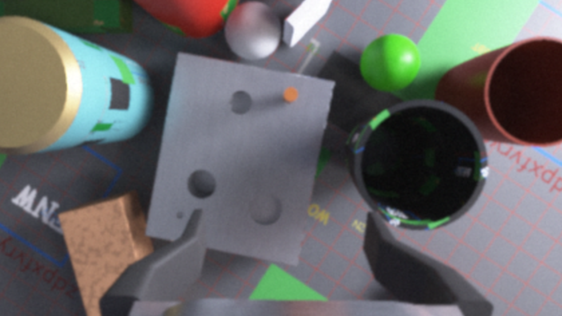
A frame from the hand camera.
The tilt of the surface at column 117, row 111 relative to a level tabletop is 90 deg.
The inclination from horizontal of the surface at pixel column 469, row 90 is 89 deg.
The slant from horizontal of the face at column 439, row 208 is 86 deg.
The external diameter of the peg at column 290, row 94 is 0.8 cm.
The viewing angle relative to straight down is 6 deg.
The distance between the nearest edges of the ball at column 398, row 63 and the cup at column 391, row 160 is 1.8 cm.
